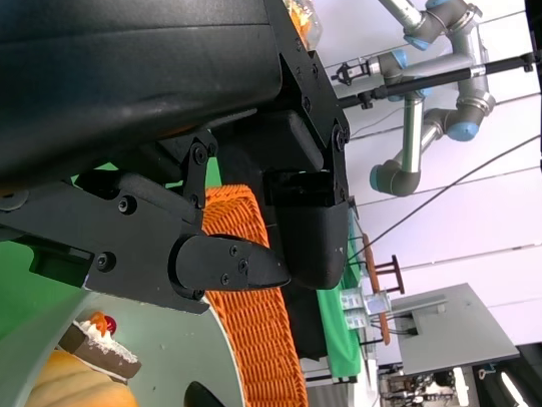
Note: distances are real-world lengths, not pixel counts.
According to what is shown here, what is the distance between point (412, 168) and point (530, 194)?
846 mm

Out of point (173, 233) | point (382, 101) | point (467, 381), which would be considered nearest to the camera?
point (173, 233)

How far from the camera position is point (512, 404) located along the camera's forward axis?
15.063 feet

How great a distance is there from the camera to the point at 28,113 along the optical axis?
0.205 feet

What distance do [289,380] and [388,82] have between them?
47.41 inches

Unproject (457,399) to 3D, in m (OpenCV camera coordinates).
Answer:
(2.173, 2.285, 4.434)

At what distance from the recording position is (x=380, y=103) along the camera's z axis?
1.88m

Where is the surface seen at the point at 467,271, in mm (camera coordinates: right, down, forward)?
(1054, 363, 2055)

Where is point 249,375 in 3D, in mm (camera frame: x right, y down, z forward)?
(-24, 197, 451)

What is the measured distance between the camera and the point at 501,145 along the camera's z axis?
1.81 metres

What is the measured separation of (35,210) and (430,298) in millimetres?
1640

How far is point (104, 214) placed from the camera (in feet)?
0.31

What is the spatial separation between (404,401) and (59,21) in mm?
5298

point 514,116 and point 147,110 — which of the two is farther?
point 514,116

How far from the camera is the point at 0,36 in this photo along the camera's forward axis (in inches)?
2.32

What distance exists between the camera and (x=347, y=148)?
198.3 cm

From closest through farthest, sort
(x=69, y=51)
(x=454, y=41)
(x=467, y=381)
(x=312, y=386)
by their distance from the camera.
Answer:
(x=69, y=51), (x=312, y=386), (x=454, y=41), (x=467, y=381)

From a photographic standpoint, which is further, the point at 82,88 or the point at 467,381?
the point at 467,381

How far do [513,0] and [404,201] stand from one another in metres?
1.03

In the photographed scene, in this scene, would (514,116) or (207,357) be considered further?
(514,116)

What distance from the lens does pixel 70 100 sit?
0.07 metres

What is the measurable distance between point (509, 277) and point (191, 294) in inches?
92.28

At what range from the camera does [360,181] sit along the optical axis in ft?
6.70
